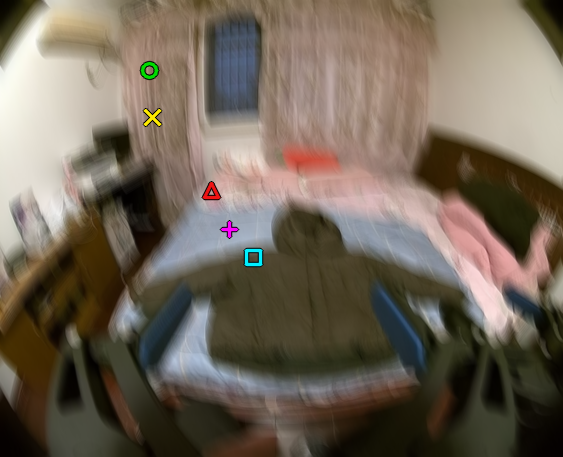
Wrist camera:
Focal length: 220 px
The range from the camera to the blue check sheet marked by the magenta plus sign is 1.07 metres.
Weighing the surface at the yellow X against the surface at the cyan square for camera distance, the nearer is the surface at the cyan square.
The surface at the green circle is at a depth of 1.37 metres.
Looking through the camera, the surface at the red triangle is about 1.56 metres away.
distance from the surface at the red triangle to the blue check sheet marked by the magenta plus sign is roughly 0.62 metres
